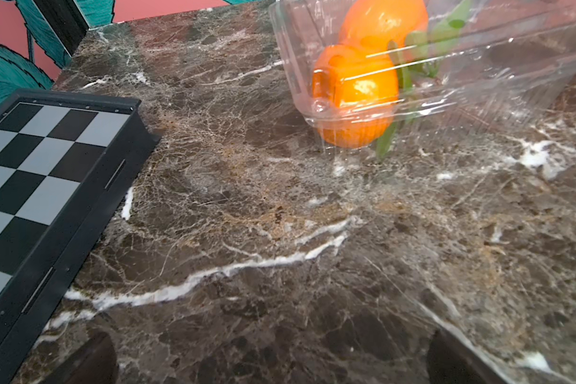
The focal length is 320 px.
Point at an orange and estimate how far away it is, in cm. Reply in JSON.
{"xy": [354, 81], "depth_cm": 17.3}
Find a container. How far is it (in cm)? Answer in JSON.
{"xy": [430, 61], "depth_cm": 17.3}
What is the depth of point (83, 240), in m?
0.20
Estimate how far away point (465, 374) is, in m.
0.08
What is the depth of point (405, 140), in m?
0.21
